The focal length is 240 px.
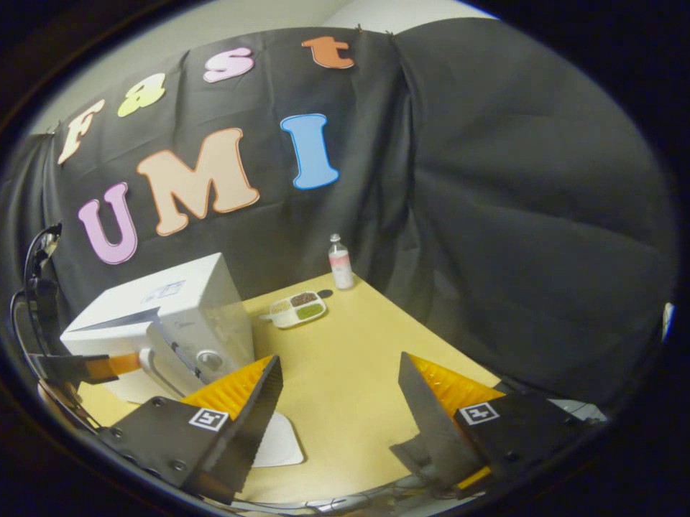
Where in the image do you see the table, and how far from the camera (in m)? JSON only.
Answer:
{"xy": [350, 359], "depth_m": 0.450}

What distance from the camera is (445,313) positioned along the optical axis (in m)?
0.928

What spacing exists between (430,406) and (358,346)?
1.409 feet

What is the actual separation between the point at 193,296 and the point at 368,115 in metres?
0.872

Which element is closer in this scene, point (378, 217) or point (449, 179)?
point (449, 179)

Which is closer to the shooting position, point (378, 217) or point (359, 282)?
point (359, 282)

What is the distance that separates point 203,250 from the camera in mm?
660

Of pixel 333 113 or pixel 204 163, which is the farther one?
pixel 333 113

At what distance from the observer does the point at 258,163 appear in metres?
0.641

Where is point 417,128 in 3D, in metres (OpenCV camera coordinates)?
(0.298, -0.594, 0.746)

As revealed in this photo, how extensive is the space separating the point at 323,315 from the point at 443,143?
30.52 inches

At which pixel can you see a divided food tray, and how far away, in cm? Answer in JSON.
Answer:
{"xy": [299, 308], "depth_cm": 65.5}

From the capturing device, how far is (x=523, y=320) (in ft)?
1.881

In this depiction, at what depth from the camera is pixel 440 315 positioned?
3.158 feet

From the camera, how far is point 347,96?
682mm

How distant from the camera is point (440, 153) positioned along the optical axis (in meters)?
0.700

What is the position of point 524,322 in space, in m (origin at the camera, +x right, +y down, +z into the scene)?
(0.614, 0.237, 0.572)

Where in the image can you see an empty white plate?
(279, 444)

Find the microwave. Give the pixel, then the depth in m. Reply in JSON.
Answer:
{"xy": [177, 308], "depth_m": 0.275}

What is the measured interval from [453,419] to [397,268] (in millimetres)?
934

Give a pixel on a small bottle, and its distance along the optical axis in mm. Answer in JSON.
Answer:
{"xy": [341, 262], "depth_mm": 690}

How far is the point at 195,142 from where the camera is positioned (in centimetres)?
52.5
